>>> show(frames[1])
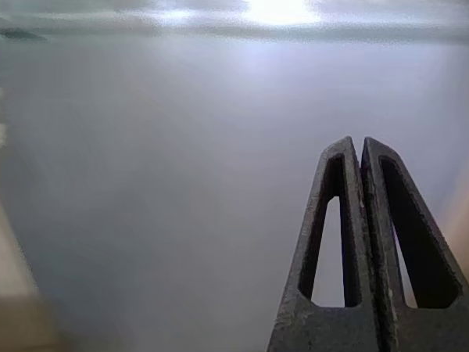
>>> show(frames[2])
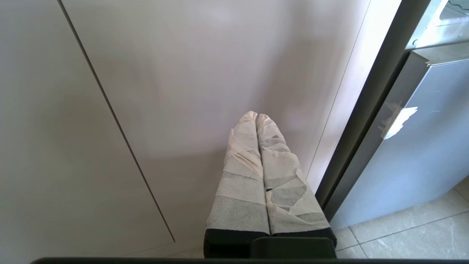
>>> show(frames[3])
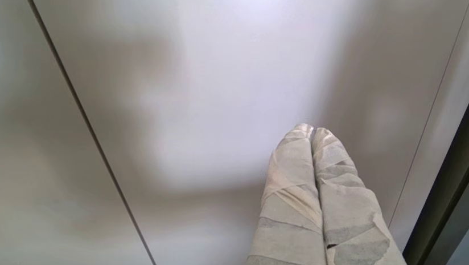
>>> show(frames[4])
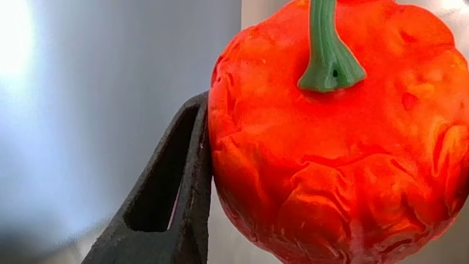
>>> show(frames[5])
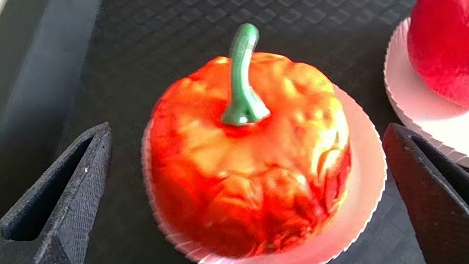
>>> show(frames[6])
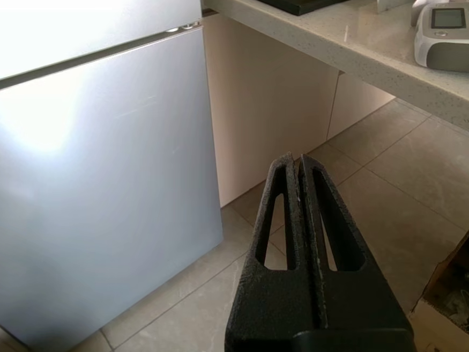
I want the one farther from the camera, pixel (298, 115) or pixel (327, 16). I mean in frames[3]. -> pixel (298, 115)
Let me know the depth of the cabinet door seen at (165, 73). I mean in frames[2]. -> 407 millimeters
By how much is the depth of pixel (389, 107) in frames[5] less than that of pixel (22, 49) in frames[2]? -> 137 millimeters
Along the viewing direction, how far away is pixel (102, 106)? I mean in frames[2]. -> 419 millimeters
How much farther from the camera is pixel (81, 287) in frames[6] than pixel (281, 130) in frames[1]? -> 318 millimeters
